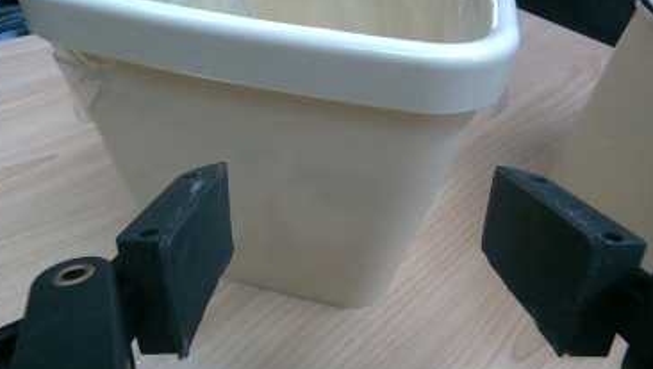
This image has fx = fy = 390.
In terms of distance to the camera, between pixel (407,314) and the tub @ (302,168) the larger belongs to pixel (407,314).
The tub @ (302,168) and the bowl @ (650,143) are 17.2 centimetres apart.
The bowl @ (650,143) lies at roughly 18.6 centimetres from the camera.
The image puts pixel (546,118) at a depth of 34.5 centimetres.
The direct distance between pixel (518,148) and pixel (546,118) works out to 6.1 centimetres.
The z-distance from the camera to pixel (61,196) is 24.0 centimetres.
